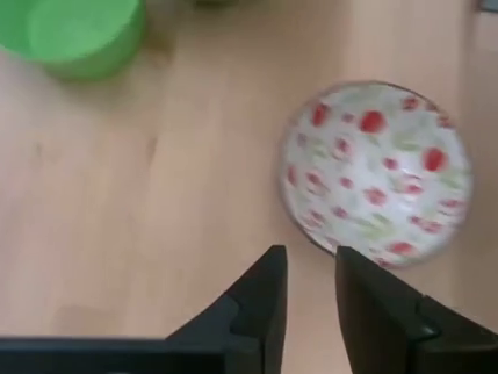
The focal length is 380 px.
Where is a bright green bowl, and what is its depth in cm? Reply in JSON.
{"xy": [73, 35], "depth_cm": 30.5}
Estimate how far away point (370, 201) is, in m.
0.28
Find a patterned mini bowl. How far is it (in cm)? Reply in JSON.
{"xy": [375, 175], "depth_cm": 28.1}
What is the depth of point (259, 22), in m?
0.31
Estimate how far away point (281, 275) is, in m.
0.09
